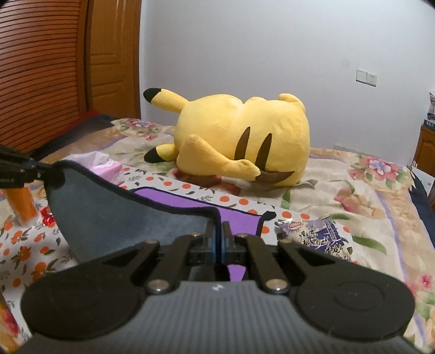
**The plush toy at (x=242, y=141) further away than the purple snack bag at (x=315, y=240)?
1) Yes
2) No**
1

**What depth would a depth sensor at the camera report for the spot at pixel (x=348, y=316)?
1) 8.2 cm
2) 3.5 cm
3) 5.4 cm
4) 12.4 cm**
2

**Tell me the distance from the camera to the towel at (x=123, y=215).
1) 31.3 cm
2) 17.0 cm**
2

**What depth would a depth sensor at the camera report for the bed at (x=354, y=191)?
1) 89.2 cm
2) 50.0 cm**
2

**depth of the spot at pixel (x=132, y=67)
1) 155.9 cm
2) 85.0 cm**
1

